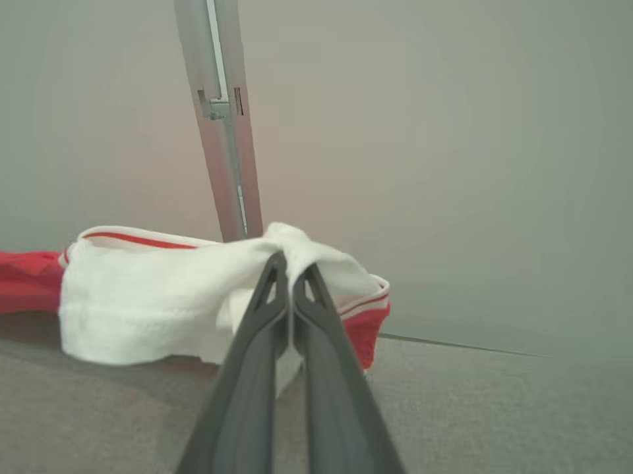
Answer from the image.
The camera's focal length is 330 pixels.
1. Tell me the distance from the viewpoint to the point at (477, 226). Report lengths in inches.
18.9
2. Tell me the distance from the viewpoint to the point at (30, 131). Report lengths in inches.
18.6
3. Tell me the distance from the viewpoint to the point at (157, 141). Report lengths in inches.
18.1
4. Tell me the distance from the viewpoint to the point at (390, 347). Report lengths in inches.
10.7
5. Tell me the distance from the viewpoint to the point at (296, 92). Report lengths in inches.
16.4
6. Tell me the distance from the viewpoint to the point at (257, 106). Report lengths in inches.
17.0
